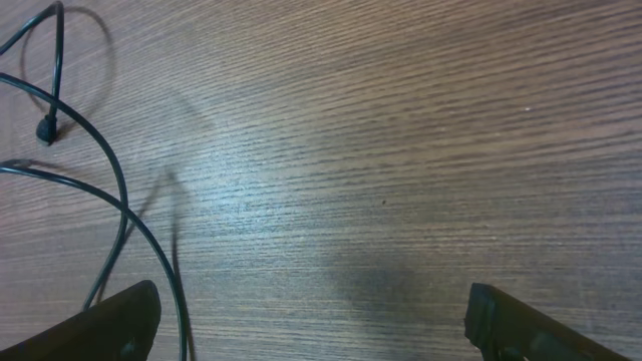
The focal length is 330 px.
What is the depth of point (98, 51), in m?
0.20
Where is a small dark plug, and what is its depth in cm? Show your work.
Position in the image: (45, 130)
Endpoints: (46, 115), (46, 144)
Size in the image = 144 - 115 = 29 px
Real size ≈ 1.9 cm
Depth = focal length * real size / size in the image = 330 * 1.9 / 29 = 21.6 cm
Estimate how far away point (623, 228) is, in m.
0.10
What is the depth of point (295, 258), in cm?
14.7
